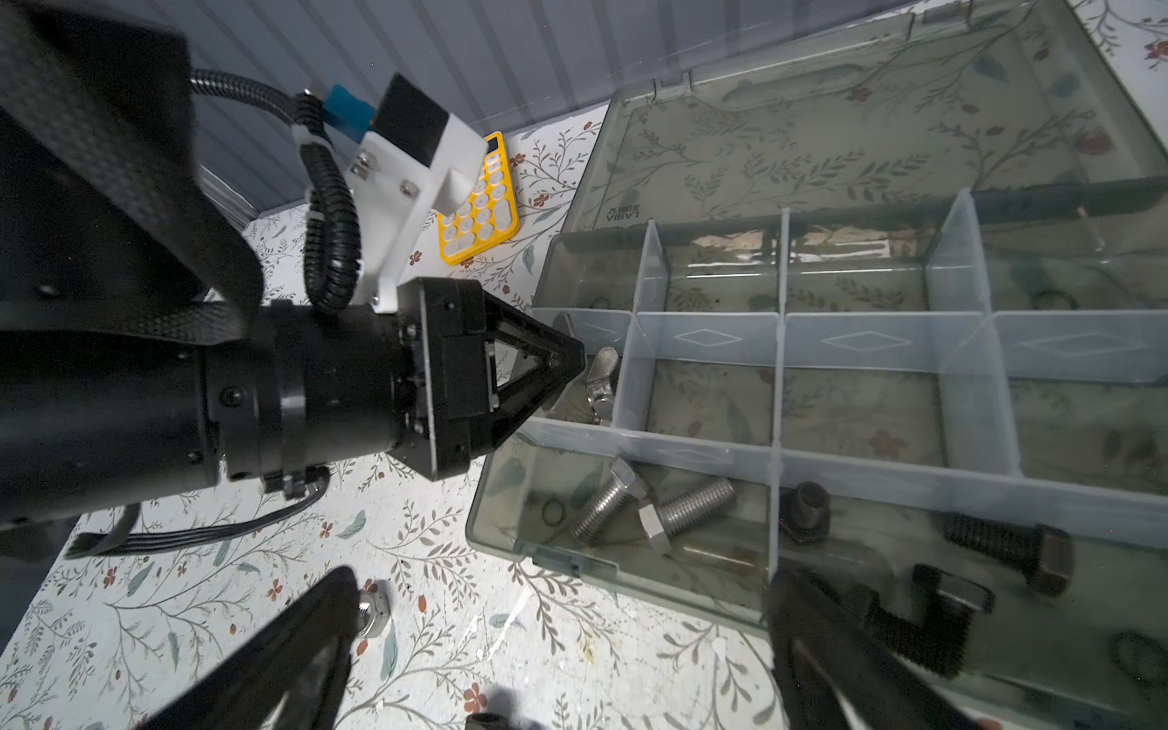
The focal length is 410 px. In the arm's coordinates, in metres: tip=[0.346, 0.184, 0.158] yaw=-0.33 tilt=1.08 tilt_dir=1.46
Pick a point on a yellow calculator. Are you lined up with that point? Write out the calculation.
Yellow calculator: at (484, 224)
Going straight down, the gripper lands at: (649, 608)
Gap right in the picture ≈ -0.127 m
Gap up in the picture ≈ 0.304 m
Picture right, in the arm's axes = (cos(yaw), sin(yaw)) = (cos(-0.33), sin(-0.33)) = (0.946, -0.324)
Picture up, in the arm's axes = (-sin(yaw), cos(yaw)) = (0.324, 0.946)
Move = gap right × picture right + gap up × picture up = -0.127 × (0.946, -0.324) + 0.304 × (0.324, 0.946) = (-0.022, 0.329) m
New position = tip + move = (0.346, 0.184) + (-0.022, 0.329) = (0.324, 0.513) m
Distance to move = √((-0.022)² + 0.329²) = 0.330 m
Lined up (within 0.02 m)? 0.330 ≥ 0.02, so no
